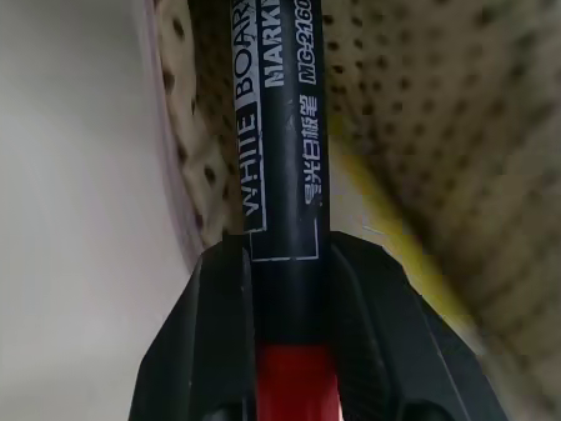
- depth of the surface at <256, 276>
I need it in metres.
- 0.09 metres.
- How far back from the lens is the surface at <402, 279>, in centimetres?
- 8 centimetres.
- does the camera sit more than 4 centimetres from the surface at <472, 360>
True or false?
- True.
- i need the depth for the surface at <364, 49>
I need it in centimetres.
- 14 centimetres.
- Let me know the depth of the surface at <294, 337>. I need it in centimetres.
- 9 centimetres.
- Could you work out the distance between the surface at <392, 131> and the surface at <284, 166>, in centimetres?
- 6 centimetres.
